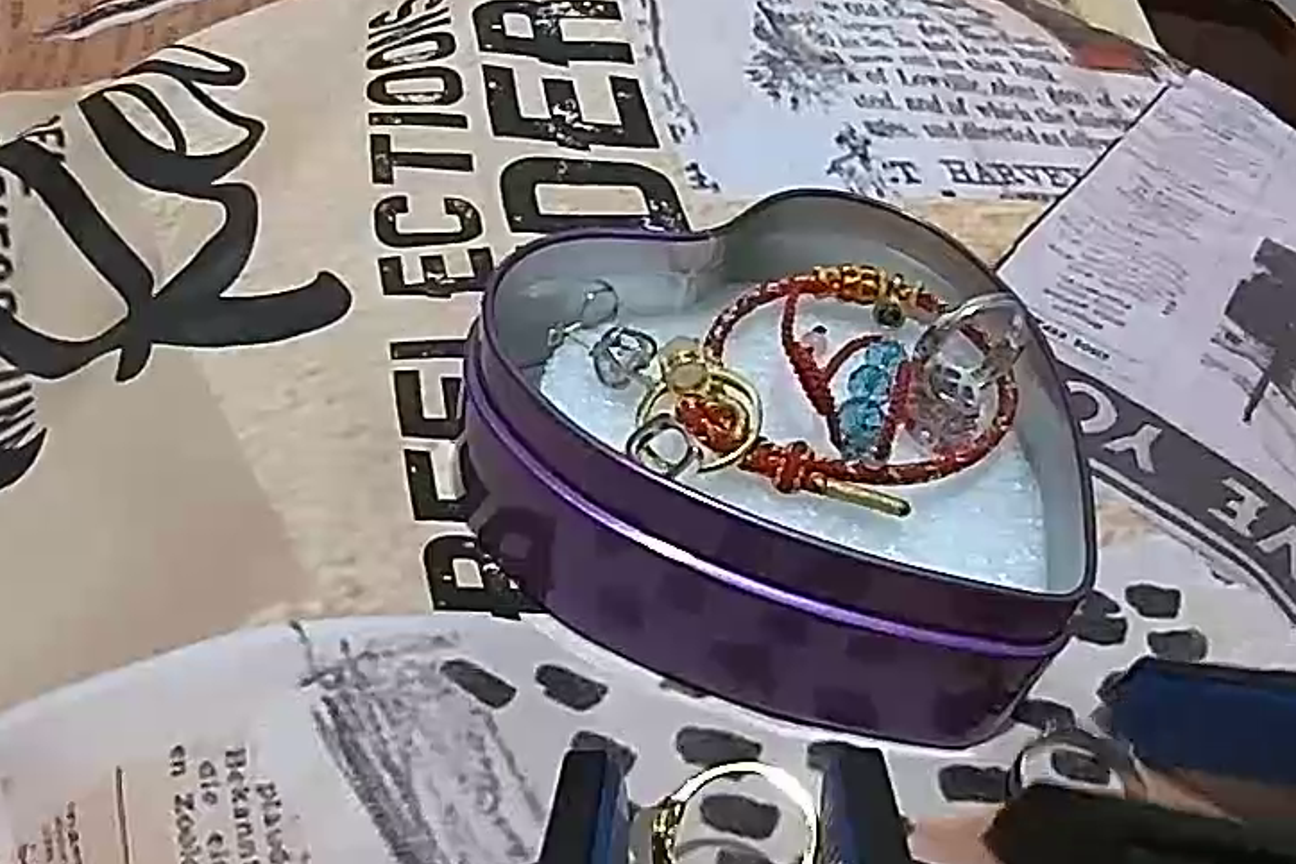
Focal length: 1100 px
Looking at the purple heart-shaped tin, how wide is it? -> Approx. 96 millimetres
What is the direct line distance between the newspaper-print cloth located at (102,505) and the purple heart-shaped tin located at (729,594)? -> Approx. 108 millimetres
